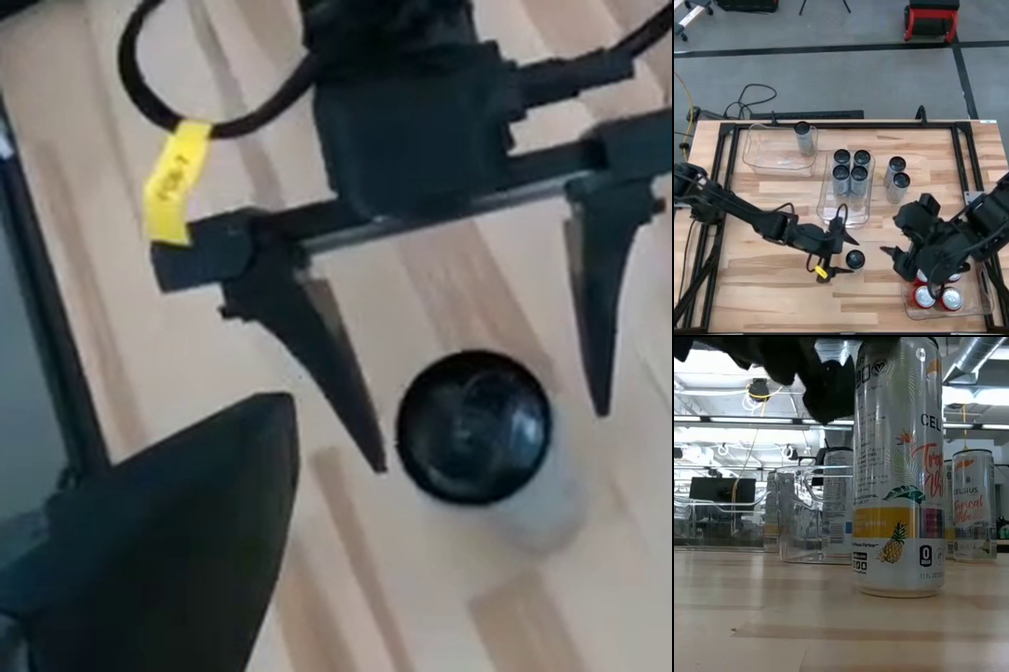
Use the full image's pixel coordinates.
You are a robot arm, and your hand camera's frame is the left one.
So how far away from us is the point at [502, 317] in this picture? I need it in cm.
I'd estimate 48.9 cm.
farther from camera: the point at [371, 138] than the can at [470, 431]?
nope
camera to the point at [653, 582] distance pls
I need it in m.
The camera is 0.422 m from the point at [653, 582].
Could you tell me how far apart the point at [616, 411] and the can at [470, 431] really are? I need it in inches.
I'd say 6.6 in.
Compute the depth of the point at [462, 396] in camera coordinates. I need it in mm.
About 320 mm.
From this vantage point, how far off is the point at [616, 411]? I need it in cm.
45.3 cm or so.
